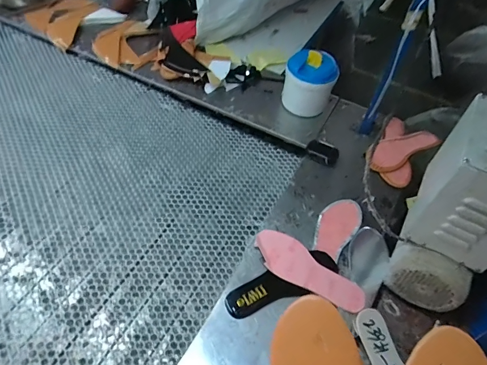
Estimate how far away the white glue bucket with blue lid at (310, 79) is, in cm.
100.0
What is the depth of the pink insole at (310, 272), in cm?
74.8
